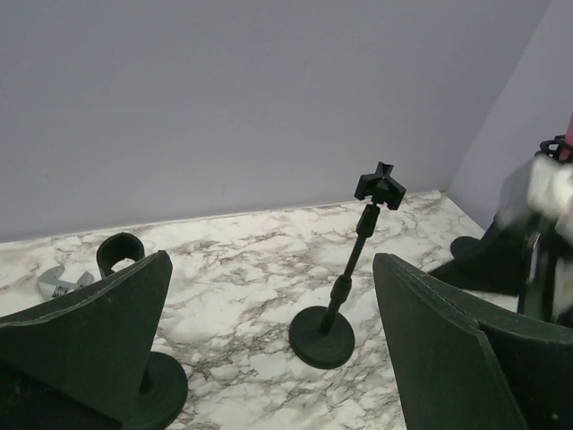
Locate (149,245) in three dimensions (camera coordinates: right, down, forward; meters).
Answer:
(-0.269, 0.049, 0.671)

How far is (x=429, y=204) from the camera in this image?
3.120 feet

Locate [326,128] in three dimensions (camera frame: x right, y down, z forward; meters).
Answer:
(0.078, -0.189, 0.732)

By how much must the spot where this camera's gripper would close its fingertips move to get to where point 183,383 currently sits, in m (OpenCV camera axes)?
(-0.138, 0.207, 0.328)

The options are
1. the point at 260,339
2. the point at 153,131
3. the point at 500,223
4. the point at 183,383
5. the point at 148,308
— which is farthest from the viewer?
the point at 153,131

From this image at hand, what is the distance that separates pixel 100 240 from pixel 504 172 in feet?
3.069

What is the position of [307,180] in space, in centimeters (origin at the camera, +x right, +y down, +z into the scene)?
(4.3, -8.9, 80.5)

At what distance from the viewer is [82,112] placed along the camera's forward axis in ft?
1.772

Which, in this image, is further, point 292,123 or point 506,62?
point 506,62

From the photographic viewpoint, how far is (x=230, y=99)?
2.020 feet

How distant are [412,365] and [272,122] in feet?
2.031

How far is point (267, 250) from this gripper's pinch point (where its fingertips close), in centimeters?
56.8

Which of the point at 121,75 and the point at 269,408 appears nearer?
the point at 269,408

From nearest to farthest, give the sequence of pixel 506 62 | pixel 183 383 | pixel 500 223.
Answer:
pixel 500 223 → pixel 183 383 → pixel 506 62

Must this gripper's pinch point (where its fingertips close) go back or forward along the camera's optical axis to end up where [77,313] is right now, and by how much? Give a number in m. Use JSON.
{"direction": "back", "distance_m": 0.064}

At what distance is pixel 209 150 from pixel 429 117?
1.693ft

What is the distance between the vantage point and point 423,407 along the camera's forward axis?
0.322 feet

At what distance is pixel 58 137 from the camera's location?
0.550m

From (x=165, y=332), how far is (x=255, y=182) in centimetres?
35.4

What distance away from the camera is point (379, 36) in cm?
64.0

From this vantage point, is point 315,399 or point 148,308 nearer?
point 148,308

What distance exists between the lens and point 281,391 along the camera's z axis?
0.503 m

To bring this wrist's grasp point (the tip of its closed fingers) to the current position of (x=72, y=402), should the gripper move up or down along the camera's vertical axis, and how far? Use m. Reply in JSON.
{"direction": "down", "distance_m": 0.024}

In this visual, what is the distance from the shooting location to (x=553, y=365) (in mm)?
51

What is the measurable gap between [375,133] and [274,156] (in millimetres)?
242

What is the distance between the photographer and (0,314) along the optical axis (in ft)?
1.695
